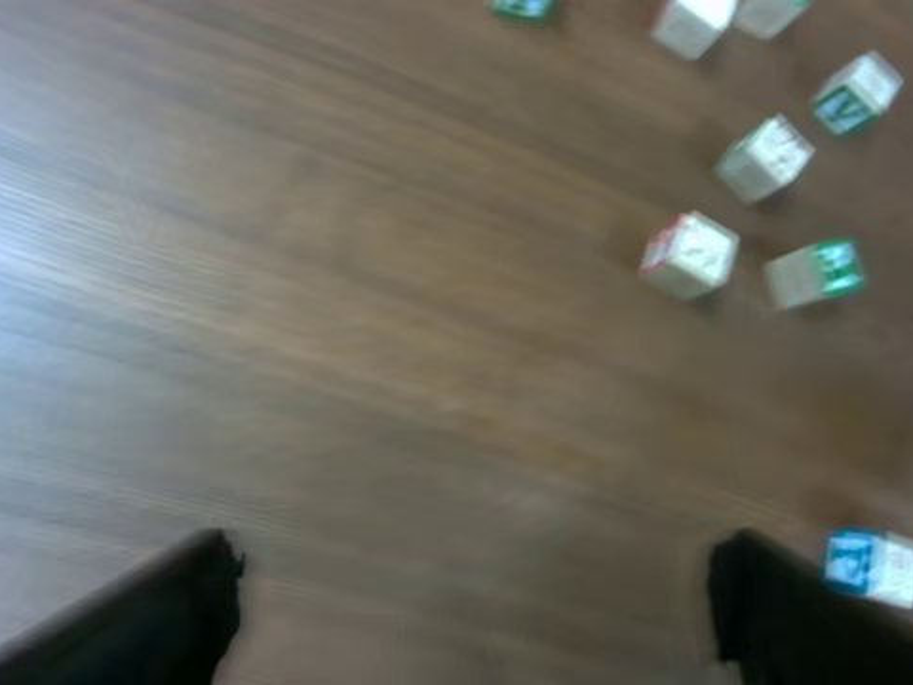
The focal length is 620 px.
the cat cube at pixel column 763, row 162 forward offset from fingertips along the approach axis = 28 cm
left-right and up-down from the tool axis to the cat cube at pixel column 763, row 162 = 15 cm right, 1 cm up
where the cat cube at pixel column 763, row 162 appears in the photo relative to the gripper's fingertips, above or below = above
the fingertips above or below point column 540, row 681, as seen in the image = above
